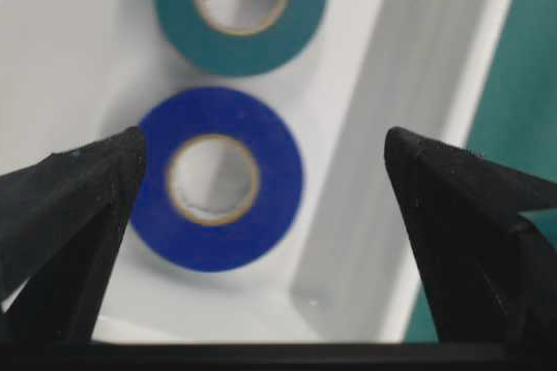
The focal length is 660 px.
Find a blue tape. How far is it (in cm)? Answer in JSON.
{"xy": [204, 111], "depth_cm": 26.2}
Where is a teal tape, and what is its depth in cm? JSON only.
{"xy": [225, 54], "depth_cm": 26.1}
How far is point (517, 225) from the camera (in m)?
0.099
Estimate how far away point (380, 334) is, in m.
0.247
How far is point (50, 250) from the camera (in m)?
0.106
